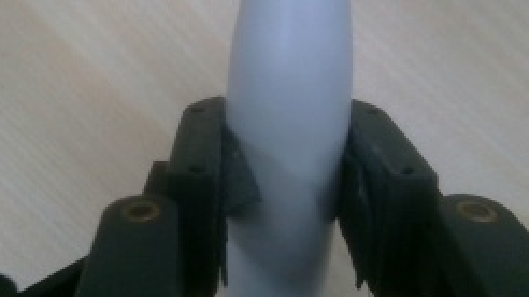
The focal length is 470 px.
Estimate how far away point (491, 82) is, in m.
0.169
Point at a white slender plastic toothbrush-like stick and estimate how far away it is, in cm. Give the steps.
Pixel: (289, 85)
Endpoints: (226, 103), (349, 103)
Span in the image = 349 - 226 = 123 px
True span ~ 2.2 cm
Depth = focal length * true span / span in the image = 470 * 2.2 / 123 = 8.4 cm
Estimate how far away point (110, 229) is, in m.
0.065
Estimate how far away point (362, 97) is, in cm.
16.8
